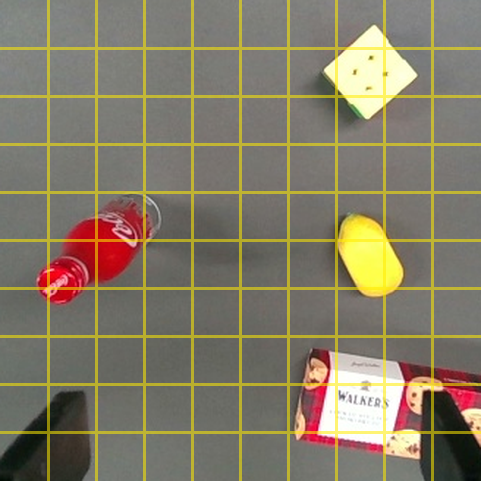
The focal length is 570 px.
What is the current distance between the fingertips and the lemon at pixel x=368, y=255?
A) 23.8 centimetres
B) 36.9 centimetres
B
